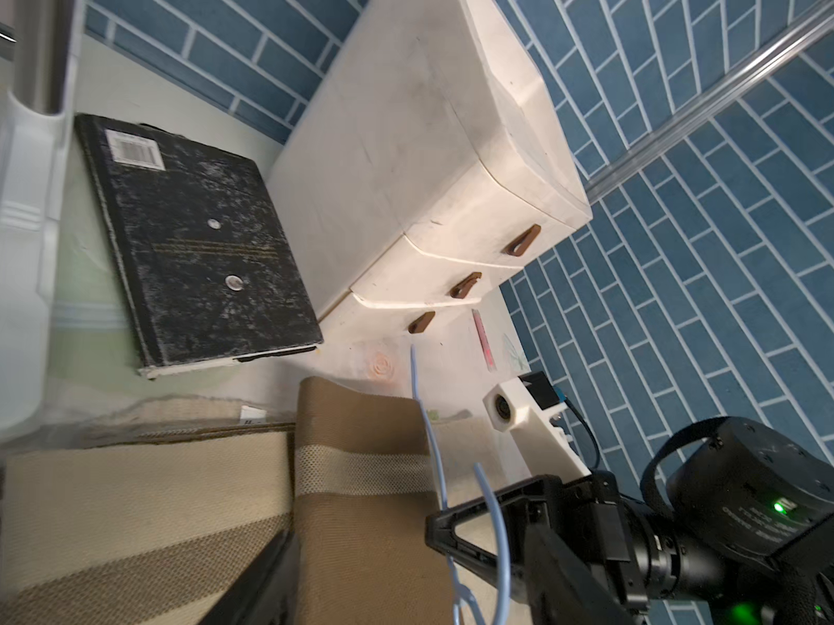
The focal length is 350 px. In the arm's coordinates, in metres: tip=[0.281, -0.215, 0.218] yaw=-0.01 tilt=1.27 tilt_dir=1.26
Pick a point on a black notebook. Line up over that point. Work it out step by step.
Black notebook: at (220, 307)
Spot straight below the gripper: (182, 589)
Gap right in the image ≈ -0.040 m (as if seen from straight overhead; perspective puts the point's pixel right of the landing spot)
Gap up in the image ≈ 0.182 m
Image right, in the arm's axes = (cos(yaw), sin(yaw)) = (cos(-0.01), sin(-0.01)) = (1.000, -0.010)
Image up, in the arm's axes = (-sin(yaw), cos(yaw)) = (0.010, 1.000)
Move = gap right × image right + gap up × image up = -0.040 × (1.000, -0.010) + 0.182 × (0.010, 1.000) = (-0.038, 0.182) m
Target = tip + move = (0.281, -0.215) + (-0.038, 0.182) = (0.243, -0.033) m
Length of the move = √((-0.038)² + 0.182²) = 0.186 m
Lined up to begin with (within 0.02 m)? 0.186 ≥ 0.02, so no
